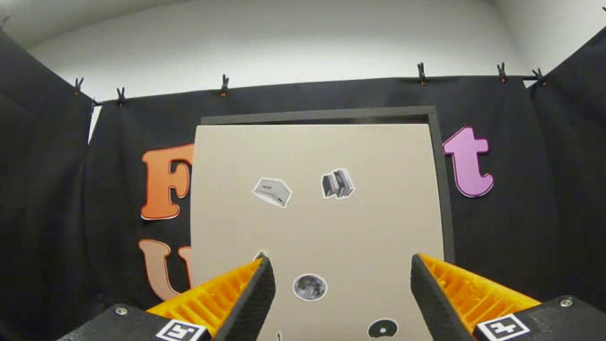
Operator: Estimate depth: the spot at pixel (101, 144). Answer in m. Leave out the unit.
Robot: 1.008
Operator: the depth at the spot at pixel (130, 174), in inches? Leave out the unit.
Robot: 38.3
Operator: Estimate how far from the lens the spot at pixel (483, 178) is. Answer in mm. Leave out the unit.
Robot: 894
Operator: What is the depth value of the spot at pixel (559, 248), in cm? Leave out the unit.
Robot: 77.0
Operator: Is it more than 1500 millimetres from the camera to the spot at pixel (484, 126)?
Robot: no
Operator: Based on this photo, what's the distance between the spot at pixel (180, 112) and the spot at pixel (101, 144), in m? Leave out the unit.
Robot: 0.396
